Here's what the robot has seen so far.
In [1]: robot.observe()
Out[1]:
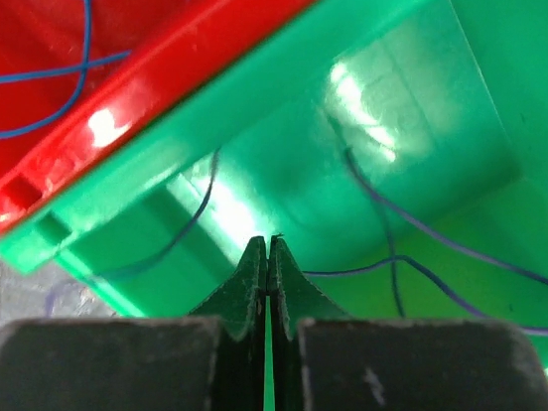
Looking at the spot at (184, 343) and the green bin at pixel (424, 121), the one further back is the green bin at pixel (424, 121).
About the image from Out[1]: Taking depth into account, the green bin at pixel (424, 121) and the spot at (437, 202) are 38 millimetres apart.
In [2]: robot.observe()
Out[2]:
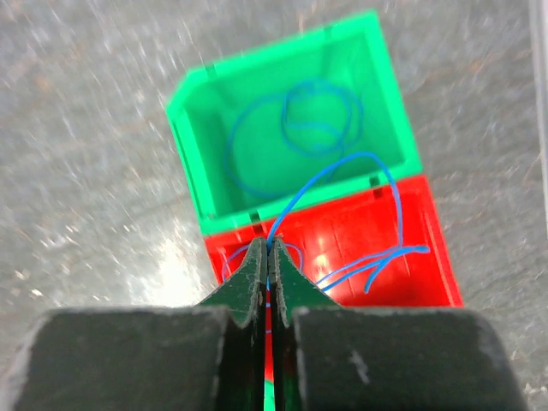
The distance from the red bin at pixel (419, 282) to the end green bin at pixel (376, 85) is 172 millimetres.
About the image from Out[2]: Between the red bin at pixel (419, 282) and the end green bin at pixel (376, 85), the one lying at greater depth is the red bin.
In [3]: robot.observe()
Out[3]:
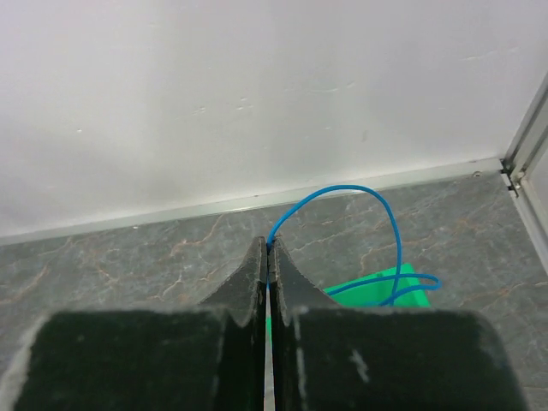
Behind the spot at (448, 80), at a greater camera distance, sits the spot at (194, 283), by 119 millimetres.
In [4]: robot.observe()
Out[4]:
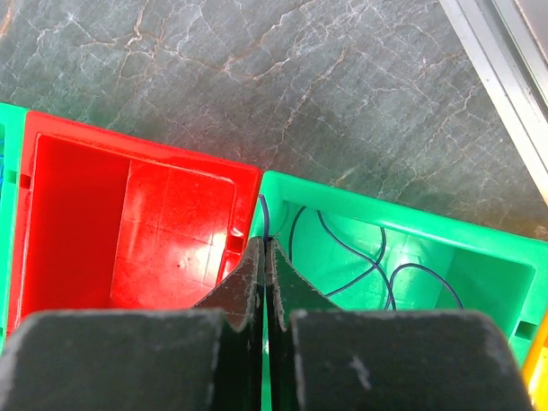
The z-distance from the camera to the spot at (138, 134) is 242 millimetres.
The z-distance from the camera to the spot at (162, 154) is 157 millimetres.
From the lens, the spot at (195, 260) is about 246 millimetres away.
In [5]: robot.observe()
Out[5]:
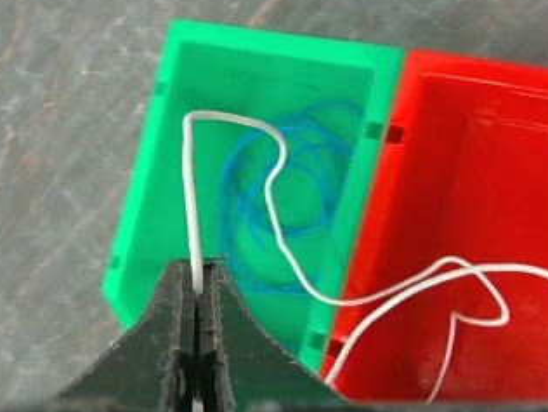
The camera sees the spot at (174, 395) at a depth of 81 millimetres.
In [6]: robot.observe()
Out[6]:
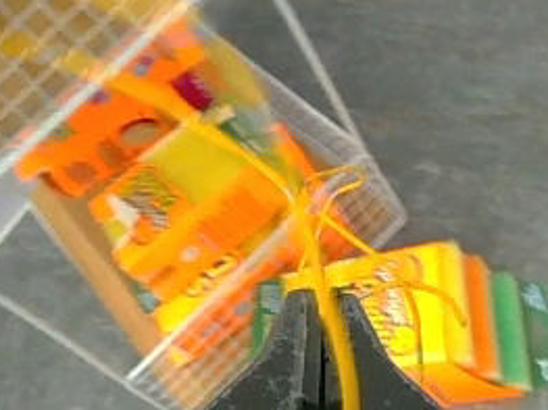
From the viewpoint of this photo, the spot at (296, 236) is 503 millimetres away.
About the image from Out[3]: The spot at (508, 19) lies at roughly 329 millimetres from the camera.
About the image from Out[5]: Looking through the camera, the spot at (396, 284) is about 303 millimetres away.
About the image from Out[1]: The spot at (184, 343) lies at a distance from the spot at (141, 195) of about 54 millimetres.
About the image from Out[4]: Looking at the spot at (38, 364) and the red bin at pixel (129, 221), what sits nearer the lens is the spot at (38, 364).
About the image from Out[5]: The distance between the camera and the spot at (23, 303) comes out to 467 millimetres.
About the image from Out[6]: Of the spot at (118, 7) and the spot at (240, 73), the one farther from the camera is the spot at (240, 73).
